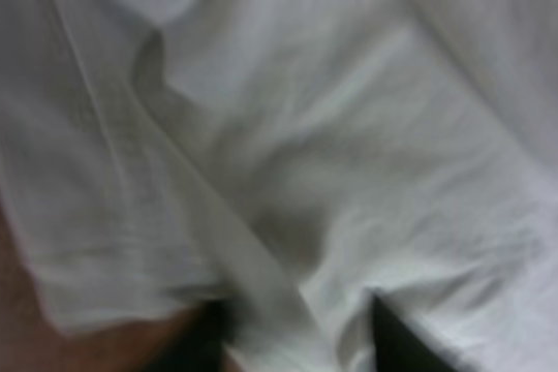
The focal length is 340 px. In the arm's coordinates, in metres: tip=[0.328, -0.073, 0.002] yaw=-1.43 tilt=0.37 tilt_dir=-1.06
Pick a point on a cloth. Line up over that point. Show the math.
Cloth: at (288, 154)
Going straight down, the gripper lands at: (284, 282)
Offset right in the image ≈ 0.001 m
Offset up in the image ≈ 0.041 m
Image right, in the arm's axes = (cos(yaw), sin(yaw)) = (cos(-1.43), sin(-1.43)) = (0.140, -0.990)
Image up, in the arm's axes = (-sin(yaw), cos(yaw)) = (0.990, 0.140)
Move = offset right × image right + offset up × image up = 0.001 × (0.140, -0.990) + 0.041 × (0.990, 0.140) = (0.041, 0.005) m
New position = tip + move = (0.328, -0.073) + (0.041, 0.005) = (0.369, -0.068) m
Length of the move = √(0.041² + 0.005²) = 0.041 m
Lined up to begin with (within 0.02 m)? 0.041 ≥ 0.02, so no
